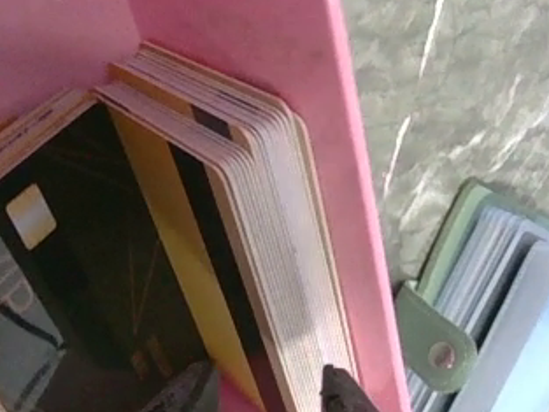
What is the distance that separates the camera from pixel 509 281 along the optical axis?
29.3 centimetres

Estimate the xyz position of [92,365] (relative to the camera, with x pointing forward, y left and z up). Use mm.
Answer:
(169, 41, -36)

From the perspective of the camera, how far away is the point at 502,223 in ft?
0.93

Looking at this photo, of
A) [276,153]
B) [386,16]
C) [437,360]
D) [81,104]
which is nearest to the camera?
[276,153]

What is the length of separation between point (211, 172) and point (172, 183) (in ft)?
0.06

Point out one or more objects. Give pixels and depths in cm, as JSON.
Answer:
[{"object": "credit cards", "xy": [85, 251], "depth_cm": 16.0}]

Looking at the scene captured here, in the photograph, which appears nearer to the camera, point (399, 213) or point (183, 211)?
point (183, 211)

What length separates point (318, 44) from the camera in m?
0.12

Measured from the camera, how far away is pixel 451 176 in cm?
27.4

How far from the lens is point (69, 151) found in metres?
0.15

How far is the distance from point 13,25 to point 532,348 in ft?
0.87

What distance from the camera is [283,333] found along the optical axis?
0.507ft

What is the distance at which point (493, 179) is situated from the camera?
29.2 cm

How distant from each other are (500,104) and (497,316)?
0.272ft

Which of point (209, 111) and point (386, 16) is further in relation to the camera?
point (386, 16)

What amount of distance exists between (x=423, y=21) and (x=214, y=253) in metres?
0.12

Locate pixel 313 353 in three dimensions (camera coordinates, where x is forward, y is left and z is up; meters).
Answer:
(0.161, -0.008, -0.032)

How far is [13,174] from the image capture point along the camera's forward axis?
0.478 ft
